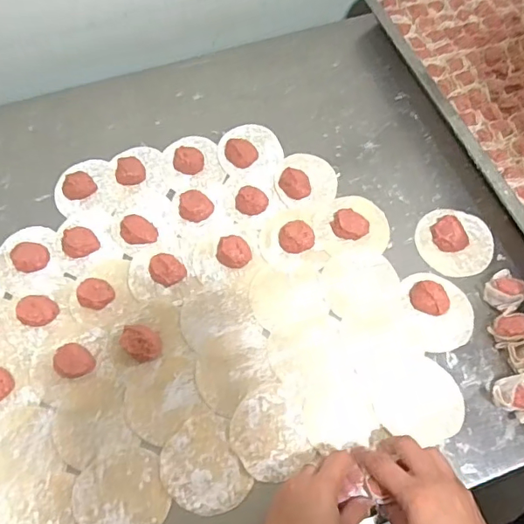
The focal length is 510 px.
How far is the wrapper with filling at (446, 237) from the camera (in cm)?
56.1
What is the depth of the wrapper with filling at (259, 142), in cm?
62.0
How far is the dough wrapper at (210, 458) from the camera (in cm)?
45.9
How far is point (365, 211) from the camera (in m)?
0.562
